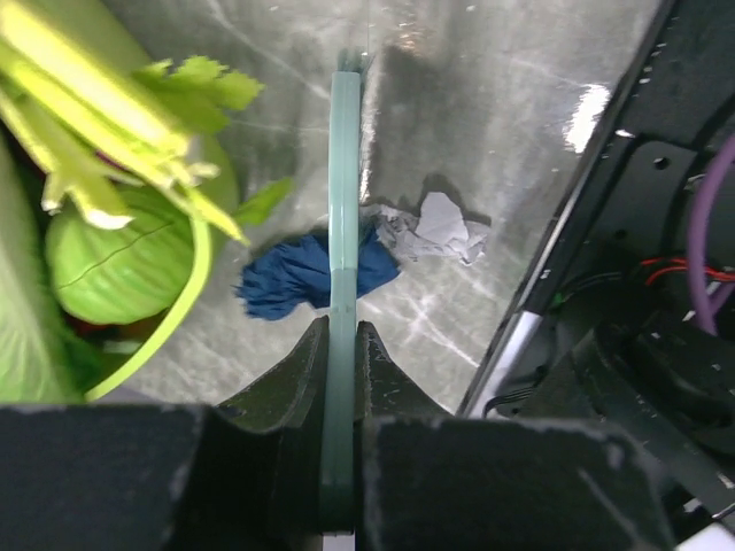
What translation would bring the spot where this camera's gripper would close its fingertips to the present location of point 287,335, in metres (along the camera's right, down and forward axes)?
(-0.055, 0.027, 0.202)

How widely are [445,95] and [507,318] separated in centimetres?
14.3

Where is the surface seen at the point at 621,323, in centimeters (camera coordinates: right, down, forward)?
(11.4, 2.0, 19.8)

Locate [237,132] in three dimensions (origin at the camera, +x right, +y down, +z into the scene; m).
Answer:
(-0.082, -0.093, 0.287)

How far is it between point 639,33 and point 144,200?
0.864 ft

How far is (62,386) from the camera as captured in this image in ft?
0.951

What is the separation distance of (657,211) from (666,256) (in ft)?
0.088

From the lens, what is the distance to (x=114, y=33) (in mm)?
245

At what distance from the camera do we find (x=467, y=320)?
0.302 meters

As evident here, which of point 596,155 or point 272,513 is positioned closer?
point 272,513

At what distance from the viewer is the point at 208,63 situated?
18.5 cm

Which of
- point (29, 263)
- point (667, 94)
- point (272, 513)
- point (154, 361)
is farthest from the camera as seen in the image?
point (154, 361)

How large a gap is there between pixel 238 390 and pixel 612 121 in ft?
1.124

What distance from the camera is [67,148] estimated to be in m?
0.194

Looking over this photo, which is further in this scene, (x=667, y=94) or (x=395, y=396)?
(x=667, y=94)

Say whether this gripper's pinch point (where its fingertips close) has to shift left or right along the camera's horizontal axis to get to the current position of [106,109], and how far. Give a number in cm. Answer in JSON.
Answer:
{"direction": "left", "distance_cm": 10.1}

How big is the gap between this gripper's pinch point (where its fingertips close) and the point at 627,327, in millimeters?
124

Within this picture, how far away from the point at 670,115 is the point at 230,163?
24.8 cm

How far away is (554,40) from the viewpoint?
8.62 inches

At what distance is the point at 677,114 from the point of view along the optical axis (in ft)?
0.714

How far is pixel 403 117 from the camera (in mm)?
255

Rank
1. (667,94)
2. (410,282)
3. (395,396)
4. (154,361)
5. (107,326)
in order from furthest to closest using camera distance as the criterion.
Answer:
(154,361) → (107,326) → (410,282) → (667,94) → (395,396)

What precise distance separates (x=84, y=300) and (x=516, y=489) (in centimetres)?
27.2

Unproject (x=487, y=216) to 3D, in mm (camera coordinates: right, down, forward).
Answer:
(72, -37, 267)

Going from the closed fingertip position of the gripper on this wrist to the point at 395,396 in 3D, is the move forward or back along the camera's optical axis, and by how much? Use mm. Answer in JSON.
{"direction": "back", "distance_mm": 65}

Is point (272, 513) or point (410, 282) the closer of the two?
point (272, 513)

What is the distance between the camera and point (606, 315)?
222 millimetres
